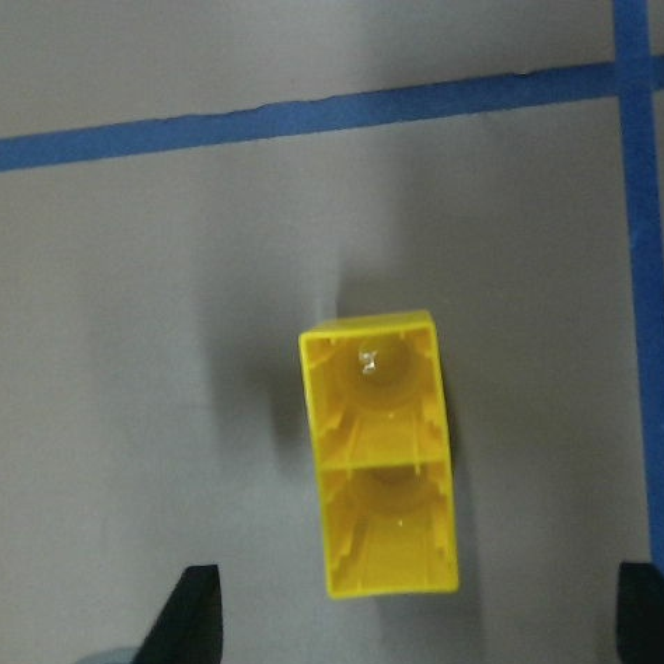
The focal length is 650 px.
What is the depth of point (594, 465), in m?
0.204
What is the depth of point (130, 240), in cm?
20.4
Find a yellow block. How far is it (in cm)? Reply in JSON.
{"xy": [373, 512], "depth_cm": 18.0}
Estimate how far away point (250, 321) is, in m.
0.205
